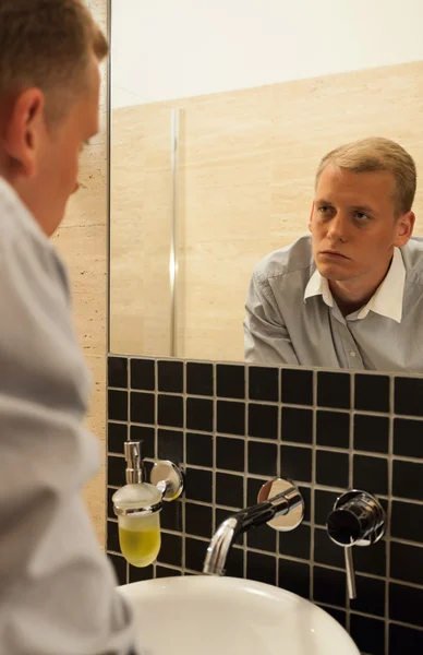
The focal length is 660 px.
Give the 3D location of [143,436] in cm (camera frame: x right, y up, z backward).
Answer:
(-13, -21, -125)

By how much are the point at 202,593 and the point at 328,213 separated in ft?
2.07

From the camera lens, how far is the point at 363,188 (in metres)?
1.03

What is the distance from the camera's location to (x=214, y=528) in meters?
1.17

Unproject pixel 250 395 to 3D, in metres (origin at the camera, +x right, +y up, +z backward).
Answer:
(0.07, -0.12, -1.13)

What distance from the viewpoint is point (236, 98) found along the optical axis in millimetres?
1152

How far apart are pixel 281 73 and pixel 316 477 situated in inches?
26.2

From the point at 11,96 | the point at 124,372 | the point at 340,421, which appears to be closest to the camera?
the point at 11,96

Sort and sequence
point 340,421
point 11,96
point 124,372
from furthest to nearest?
point 124,372 > point 340,421 > point 11,96

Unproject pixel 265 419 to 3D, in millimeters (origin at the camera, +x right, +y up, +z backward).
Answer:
(90, -154, -1107)

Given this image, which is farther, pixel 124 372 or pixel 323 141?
pixel 124 372

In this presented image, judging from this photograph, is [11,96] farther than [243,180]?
No

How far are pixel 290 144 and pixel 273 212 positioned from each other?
0.11 metres

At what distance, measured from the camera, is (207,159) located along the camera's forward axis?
1.19 meters

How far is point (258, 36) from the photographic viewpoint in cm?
113

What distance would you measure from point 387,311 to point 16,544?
0.75m

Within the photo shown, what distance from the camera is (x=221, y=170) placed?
3.84 ft

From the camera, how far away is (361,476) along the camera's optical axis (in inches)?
40.2

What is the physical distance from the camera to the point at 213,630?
3.24 ft

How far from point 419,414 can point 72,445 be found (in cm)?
66

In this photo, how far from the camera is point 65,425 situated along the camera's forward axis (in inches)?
17.6

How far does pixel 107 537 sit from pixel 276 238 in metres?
0.68
